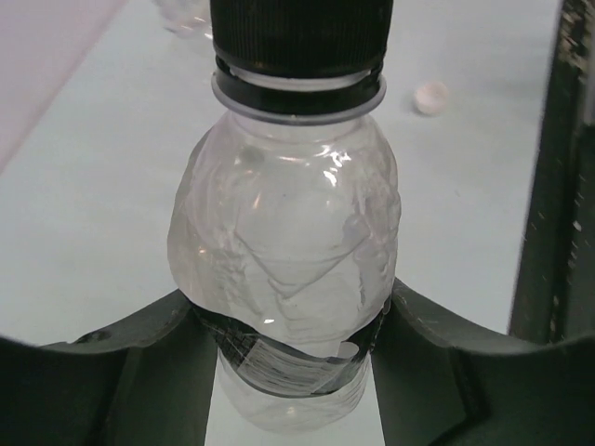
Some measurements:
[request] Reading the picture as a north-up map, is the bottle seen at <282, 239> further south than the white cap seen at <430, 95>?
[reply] yes
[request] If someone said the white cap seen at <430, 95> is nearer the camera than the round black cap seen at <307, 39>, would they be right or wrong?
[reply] wrong
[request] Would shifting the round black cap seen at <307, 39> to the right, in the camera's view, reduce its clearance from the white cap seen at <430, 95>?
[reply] yes
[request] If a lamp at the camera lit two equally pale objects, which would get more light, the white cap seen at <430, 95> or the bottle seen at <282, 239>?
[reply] the bottle
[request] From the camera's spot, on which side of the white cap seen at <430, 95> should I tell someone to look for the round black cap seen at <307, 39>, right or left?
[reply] left
